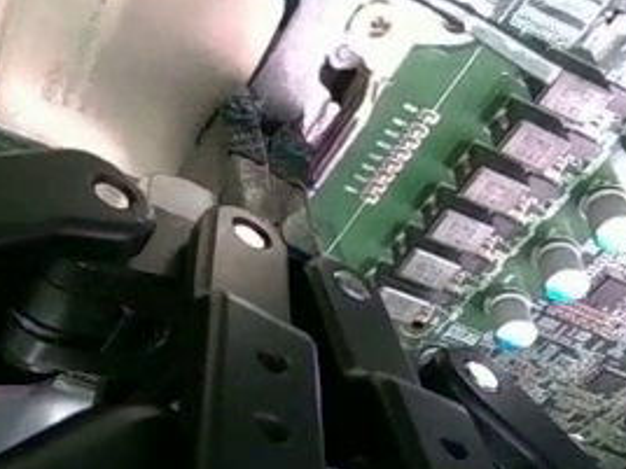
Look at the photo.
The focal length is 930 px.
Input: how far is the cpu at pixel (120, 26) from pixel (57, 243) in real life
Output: 51 millimetres
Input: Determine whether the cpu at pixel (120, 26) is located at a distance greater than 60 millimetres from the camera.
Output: Yes
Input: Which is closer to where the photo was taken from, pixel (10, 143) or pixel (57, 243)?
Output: Pixel (57, 243)
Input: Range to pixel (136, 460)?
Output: 82 millimetres
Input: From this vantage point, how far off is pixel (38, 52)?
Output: 142 millimetres
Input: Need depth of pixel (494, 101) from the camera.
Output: 160 millimetres
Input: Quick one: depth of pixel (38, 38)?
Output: 141 millimetres
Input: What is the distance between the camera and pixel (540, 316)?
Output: 193 millimetres
